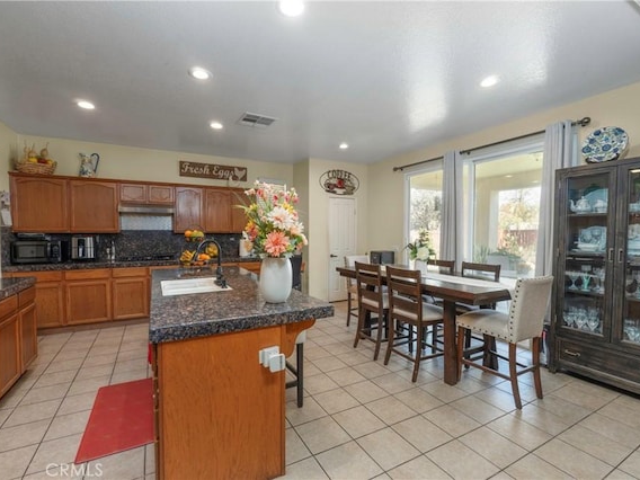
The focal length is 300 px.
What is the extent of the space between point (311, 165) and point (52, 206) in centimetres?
381

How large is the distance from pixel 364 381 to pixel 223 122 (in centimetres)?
318

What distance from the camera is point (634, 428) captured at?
6.96ft

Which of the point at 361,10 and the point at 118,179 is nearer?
the point at 361,10

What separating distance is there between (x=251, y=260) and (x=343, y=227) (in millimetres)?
1880

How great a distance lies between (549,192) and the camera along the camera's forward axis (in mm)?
3225

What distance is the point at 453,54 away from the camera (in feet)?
7.41

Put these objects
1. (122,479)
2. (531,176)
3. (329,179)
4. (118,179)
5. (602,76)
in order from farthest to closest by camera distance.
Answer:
(329,179), (118,179), (531,176), (602,76), (122,479)

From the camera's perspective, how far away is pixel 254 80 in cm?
257

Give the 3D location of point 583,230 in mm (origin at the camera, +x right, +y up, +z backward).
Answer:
(2461, 91, -2935)

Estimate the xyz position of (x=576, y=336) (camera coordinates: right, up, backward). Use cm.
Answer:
(230, -87, -281)

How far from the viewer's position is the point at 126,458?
179cm

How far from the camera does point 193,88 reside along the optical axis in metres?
2.71

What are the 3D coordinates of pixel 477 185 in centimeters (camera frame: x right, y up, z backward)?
(216, 75, -426)

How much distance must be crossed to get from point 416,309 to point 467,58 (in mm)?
2105

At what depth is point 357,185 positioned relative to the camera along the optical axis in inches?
235

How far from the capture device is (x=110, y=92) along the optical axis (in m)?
2.76

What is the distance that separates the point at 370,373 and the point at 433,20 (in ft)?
9.18

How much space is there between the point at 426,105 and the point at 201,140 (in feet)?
9.88

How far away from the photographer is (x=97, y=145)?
4.36m

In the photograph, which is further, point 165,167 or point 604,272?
point 165,167

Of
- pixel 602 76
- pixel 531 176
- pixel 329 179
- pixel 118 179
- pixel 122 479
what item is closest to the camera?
pixel 122 479
